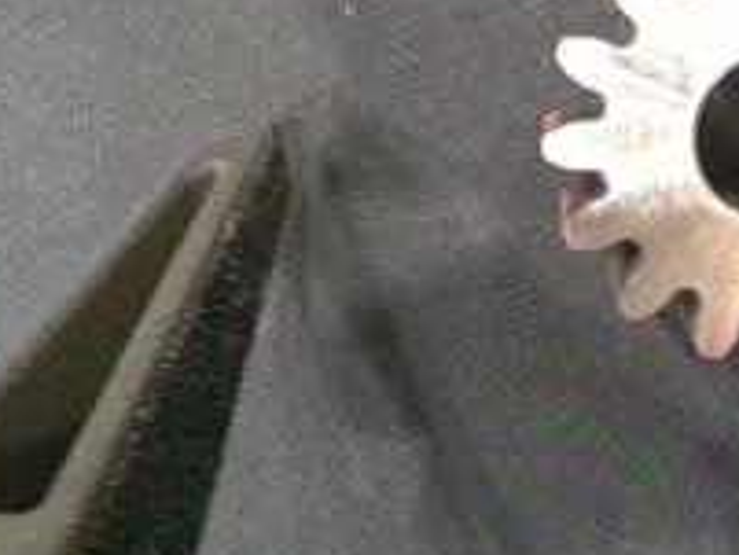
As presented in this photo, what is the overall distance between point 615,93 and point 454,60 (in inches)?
1.05

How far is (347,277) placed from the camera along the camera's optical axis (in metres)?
0.137

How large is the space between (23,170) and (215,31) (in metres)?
0.026

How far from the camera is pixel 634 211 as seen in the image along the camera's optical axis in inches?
4.32

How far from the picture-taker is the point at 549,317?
13.5 cm

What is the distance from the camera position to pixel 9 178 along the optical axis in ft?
0.458

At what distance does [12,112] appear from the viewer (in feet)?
0.452

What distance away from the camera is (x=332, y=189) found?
135 mm

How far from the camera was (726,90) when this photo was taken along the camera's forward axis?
0.384 feet

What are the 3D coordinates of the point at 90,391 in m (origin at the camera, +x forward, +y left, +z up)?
(0.093, 0.020, -0.008)

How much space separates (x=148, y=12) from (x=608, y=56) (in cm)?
5.3

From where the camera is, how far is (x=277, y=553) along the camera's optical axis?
14.6cm

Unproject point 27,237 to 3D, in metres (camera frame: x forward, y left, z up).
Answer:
(0.141, 0.037, 0.005)

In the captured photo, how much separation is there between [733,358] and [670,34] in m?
0.045

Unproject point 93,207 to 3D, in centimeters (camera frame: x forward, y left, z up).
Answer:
(13.9, 2.9, 0.8)

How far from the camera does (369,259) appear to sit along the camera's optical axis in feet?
0.447
